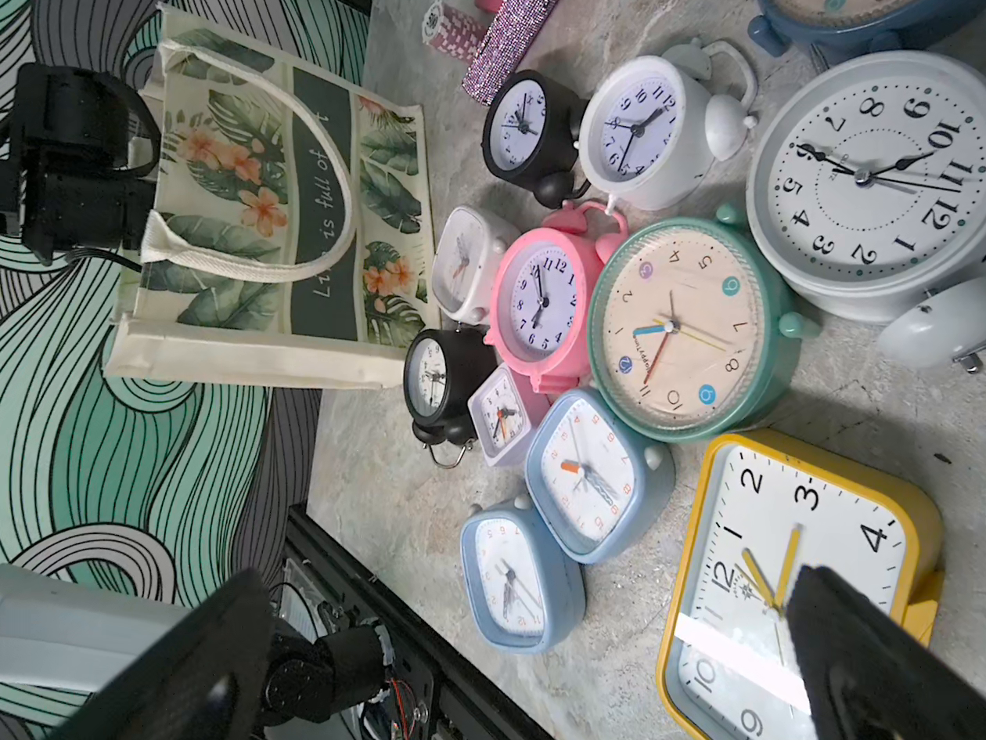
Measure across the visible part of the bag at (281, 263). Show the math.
Real size ≈ 31.0 cm
Opposite edges: (266, 384), (308, 64)
Size in pixels = √((308 − 266)² + (384 − 64)²) = 323 px
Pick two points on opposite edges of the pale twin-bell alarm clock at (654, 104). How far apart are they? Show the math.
Real size ≈ 8.8 cm
Opposite edges: (620, 65), (709, 169)
Size in pixels = √((709 − 620)² + (169 − 65)²) = 137 px
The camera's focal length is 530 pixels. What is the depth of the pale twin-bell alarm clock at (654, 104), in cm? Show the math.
Depth = focal length × real size / size in pixels = 530 × 8.8 / 137 = 34.0 cm
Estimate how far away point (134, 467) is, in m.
0.663
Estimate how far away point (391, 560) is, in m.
0.567
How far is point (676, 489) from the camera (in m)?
0.338
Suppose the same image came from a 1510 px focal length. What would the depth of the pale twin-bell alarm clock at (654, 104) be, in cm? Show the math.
Depth = focal length × real size / size in pixels = 1510 × 8.8 / 137 = 97.0 cm
